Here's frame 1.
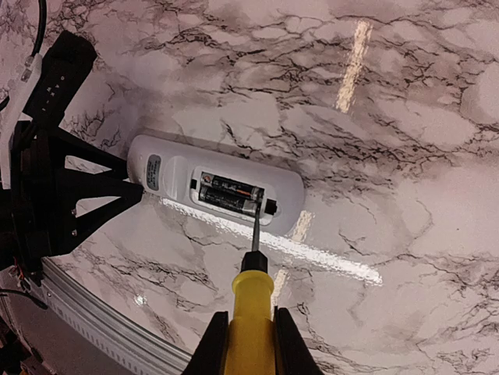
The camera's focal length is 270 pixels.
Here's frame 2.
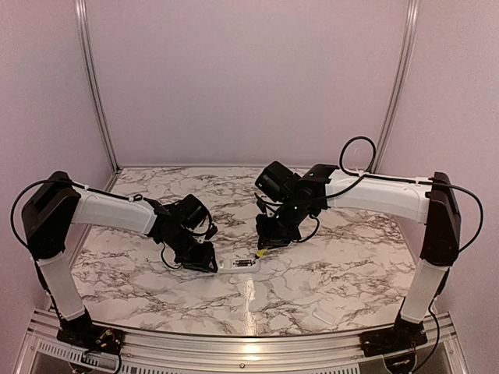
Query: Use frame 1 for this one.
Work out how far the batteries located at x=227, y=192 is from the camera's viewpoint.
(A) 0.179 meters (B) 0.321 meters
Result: A
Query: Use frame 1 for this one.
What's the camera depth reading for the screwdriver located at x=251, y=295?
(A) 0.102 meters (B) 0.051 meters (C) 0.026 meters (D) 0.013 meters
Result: A
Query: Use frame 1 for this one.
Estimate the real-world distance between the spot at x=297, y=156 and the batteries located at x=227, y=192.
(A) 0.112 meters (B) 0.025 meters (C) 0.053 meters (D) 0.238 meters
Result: C
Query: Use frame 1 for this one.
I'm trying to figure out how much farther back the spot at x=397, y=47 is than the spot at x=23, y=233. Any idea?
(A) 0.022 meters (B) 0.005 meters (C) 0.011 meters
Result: A
